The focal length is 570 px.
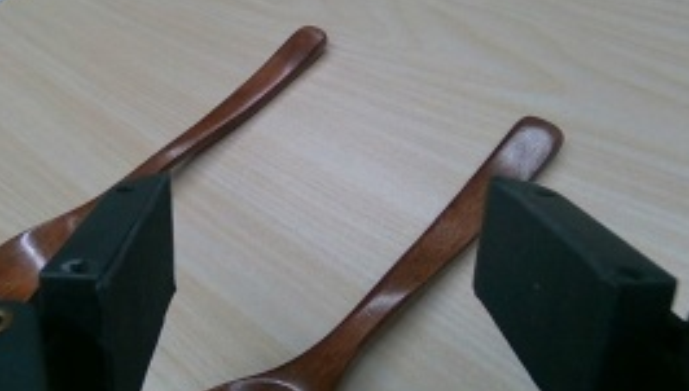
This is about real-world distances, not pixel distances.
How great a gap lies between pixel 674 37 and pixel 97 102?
8.94 inches

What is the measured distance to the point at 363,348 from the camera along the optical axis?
0.160 m

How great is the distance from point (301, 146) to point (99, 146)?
83mm

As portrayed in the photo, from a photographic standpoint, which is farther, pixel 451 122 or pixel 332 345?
pixel 451 122

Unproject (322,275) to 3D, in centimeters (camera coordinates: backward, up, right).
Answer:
(-17.4, -2.4, -0.7)

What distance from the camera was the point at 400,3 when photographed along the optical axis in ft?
0.809

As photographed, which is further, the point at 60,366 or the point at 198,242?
the point at 198,242

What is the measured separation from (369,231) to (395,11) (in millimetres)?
111

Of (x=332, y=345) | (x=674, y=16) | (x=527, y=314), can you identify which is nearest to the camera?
(x=527, y=314)

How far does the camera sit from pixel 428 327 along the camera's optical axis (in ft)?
0.532

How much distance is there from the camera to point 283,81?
22.2 cm

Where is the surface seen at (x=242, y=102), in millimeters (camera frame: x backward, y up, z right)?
(-215, 36, -40)

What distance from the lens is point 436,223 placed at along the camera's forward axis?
6.93 inches

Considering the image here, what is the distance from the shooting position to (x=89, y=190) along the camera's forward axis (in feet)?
0.666

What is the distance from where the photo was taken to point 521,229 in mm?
92

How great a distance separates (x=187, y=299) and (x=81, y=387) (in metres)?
0.107

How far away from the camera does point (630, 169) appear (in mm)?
187

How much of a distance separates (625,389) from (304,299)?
0.348 feet

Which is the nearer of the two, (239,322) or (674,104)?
(239,322)

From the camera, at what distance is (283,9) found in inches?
9.99

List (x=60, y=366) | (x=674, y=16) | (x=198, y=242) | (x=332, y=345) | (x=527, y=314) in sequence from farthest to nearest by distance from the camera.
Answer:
(x=674, y=16)
(x=198, y=242)
(x=332, y=345)
(x=527, y=314)
(x=60, y=366)

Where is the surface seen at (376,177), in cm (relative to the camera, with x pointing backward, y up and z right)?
(-19.4, 0.6, 1.0)

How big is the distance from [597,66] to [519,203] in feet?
0.473
